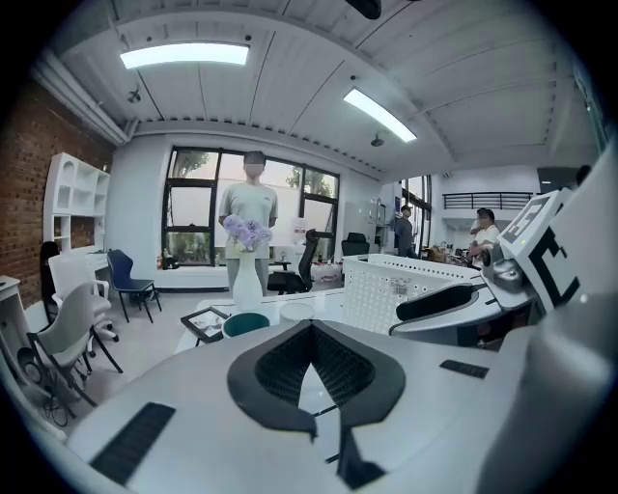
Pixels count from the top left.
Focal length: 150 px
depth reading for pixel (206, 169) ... 2.1 m
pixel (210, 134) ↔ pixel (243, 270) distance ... 2.9 m
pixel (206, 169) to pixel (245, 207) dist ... 2.0 m
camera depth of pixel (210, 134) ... 1.8 m
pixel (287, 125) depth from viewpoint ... 2.0 m
